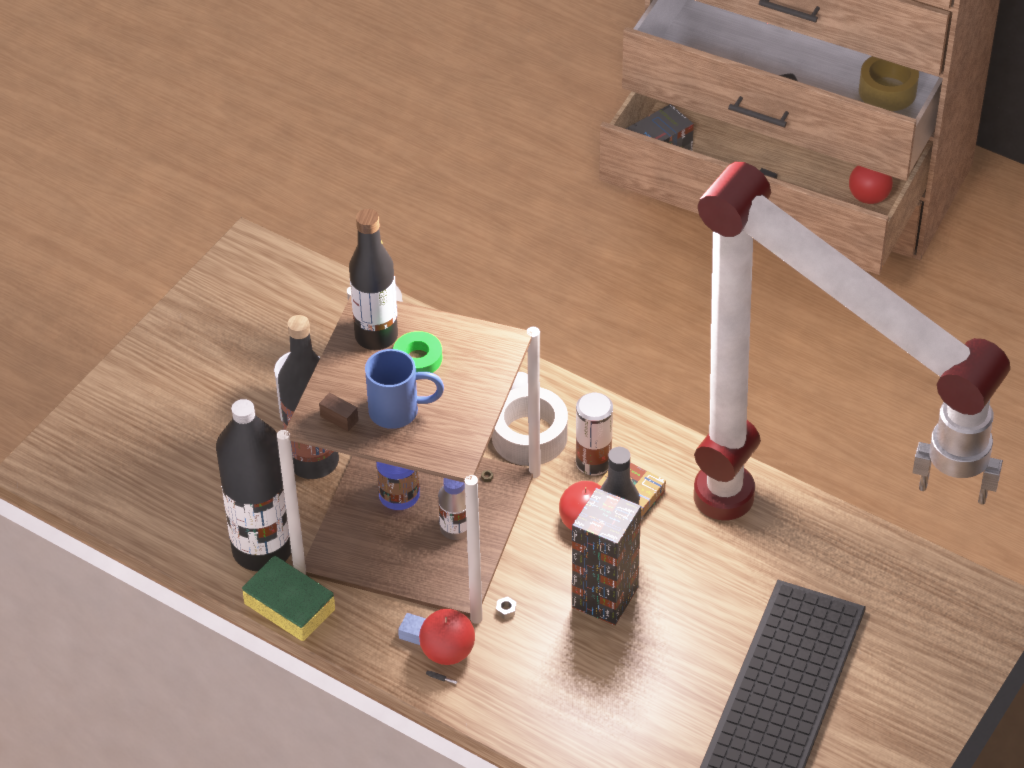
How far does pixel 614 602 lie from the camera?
3.677 meters

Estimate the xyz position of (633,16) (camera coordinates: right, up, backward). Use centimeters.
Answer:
(25.3, 76.4, -551.4)

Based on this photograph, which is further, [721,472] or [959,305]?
[959,305]

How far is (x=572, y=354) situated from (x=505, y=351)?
127.4 centimetres

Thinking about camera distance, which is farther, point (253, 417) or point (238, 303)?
point (238, 303)

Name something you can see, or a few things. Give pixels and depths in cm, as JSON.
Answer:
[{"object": "block", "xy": [410, 628], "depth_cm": 369.4}, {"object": "can", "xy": [593, 433], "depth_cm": 381.5}]

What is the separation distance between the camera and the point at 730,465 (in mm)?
3736

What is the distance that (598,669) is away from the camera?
367.0 cm

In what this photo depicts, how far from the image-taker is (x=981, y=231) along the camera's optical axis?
16.728 feet

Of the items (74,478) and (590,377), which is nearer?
(74,478)

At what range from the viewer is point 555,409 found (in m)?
3.915

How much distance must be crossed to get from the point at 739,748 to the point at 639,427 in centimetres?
58.8

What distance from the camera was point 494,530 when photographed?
12.529ft

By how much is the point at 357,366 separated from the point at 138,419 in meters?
0.501

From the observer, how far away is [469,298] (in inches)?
196.92

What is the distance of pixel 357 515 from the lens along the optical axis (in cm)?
384.0

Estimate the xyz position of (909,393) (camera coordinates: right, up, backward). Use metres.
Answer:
(0.725, -0.017, -4.835)

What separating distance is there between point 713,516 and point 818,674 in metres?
0.308
